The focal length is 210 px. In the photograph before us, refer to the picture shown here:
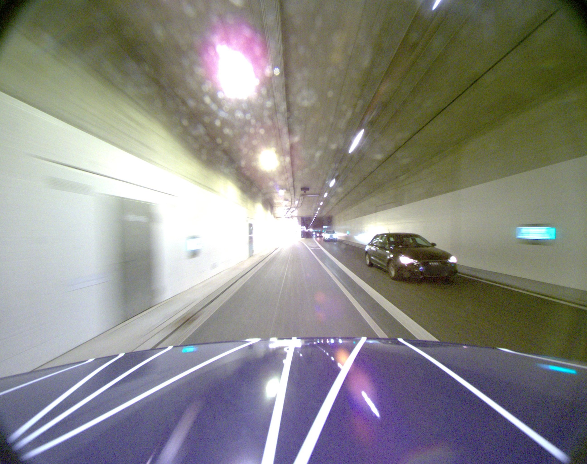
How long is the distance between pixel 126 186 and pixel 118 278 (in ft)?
5.32

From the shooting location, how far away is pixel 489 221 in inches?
271

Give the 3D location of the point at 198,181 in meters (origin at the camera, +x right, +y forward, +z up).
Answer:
(-3.01, 6.44, 1.65)

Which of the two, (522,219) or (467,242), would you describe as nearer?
(522,219)

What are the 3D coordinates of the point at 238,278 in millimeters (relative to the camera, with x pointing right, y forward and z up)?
(-2117, 7733, -1645)

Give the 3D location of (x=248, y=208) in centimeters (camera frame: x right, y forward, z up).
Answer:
(-290, 1300, 160)

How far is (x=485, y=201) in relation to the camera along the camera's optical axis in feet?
23.2

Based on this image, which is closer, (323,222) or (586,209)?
(586,209)

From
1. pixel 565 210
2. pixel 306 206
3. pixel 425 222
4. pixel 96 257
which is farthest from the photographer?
pixel 306 206

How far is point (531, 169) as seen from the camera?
5599 mm

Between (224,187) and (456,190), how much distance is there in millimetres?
9555

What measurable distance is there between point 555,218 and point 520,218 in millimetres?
814

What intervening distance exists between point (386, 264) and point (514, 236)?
11.9 ft

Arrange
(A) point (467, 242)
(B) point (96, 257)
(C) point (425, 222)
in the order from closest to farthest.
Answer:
(B) point (96, 257), (A) point (467, 242), (C) point (425, 222)

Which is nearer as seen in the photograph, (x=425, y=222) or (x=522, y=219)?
(x=522, y=219)

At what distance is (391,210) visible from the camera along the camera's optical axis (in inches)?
578

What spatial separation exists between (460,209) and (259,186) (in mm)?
11838

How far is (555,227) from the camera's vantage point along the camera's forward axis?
16.7 ft

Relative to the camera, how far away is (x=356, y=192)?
17.4 metres

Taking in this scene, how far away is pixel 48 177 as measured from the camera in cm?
255

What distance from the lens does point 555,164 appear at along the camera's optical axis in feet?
16.7

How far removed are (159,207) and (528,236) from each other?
955cm

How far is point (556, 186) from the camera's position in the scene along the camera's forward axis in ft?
16.6
